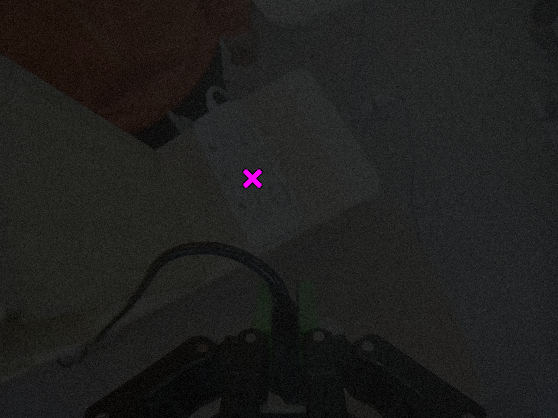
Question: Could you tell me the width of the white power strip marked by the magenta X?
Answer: About 0.067 m across.

